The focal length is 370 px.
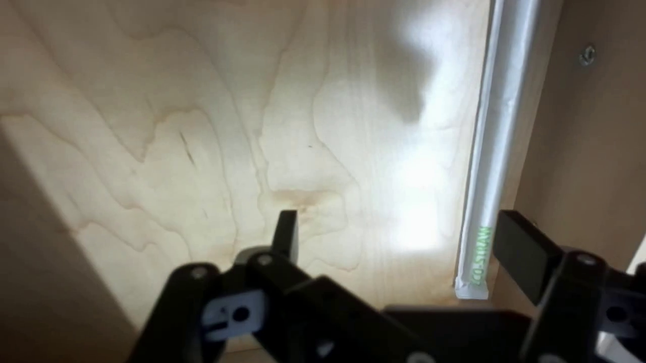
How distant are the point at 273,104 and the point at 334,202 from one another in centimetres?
7.1

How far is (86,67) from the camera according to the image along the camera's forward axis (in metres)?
0.159

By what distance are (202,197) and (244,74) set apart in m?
0.076

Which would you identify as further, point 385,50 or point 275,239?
point 385,50

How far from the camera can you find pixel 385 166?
0.207m

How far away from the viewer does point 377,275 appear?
0.256 m

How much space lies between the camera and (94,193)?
0.639ft

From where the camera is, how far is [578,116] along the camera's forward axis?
16.7cm

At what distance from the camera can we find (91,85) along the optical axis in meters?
0.163

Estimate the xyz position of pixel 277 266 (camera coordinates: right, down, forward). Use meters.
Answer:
(-0.014, 0.025, 0.112)

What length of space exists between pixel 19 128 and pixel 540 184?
259 mm

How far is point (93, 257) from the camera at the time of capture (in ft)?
0.724

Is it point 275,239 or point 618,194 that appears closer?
point 275,239

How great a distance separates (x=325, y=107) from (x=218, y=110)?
0.169 feet

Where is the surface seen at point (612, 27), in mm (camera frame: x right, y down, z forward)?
(111, -60, 143)

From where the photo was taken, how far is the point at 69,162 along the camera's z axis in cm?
18.3

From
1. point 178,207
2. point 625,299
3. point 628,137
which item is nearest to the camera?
point 625,299

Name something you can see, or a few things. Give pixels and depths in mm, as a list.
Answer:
- straw (487,187): 214 mm
- drawer wall (585,152): 166 mm
- small screw (587,55): 156 mm
- pale wood floor (312,166): 202 mm
